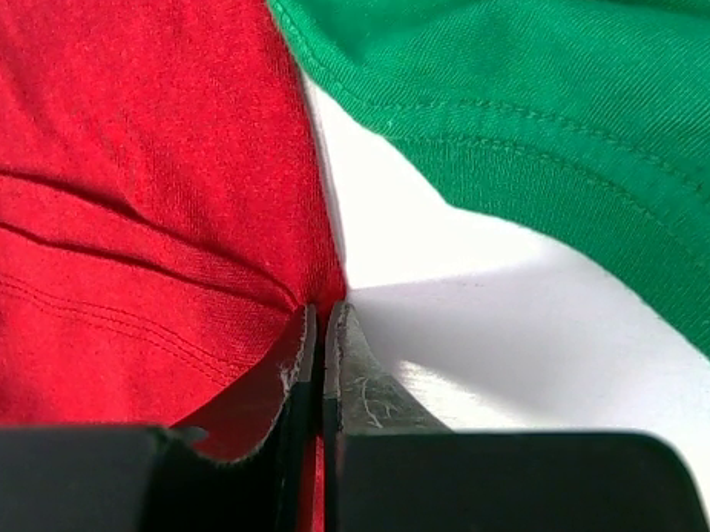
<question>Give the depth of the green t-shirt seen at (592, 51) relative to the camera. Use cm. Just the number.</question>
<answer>9.8</answer>
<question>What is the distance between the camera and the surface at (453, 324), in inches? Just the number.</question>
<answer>5.4</answer>
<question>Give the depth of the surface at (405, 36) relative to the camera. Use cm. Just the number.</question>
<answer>11.0</answer>
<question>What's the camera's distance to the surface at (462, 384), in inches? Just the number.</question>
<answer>5.5</answer>
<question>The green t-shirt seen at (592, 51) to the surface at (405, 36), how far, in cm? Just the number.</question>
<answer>3.3</answer>
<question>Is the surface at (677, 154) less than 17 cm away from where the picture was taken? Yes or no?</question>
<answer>yes</answer>
